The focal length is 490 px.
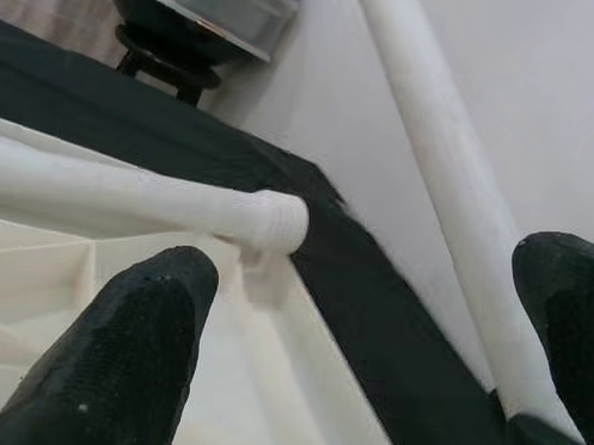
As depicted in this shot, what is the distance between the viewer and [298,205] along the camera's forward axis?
0.435m

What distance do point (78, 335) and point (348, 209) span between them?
2.285 ft

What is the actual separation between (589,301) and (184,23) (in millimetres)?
893

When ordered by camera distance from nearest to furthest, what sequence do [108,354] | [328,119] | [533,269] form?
[108,354]
[533,269]
[328,119]

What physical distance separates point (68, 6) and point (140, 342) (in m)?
1.325

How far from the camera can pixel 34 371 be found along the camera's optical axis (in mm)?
64

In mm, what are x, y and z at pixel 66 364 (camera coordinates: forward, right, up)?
(64, -29, -18)

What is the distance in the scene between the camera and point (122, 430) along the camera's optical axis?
6.5cm

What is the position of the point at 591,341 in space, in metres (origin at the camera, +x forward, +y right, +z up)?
(0.073, 0.046, -0.019)

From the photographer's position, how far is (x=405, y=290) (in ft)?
2.019

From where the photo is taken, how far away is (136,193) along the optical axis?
34.0 centimetres

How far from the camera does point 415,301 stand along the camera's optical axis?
603 mm

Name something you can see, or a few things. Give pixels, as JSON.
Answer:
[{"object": "held leg", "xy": [435, 136]}]

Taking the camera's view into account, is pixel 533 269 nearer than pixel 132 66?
Yes

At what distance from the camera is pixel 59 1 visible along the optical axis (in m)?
1.166

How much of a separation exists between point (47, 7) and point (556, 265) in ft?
4.461

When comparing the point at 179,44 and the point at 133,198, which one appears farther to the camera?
the point at 179,44

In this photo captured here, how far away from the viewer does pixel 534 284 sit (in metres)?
0.090
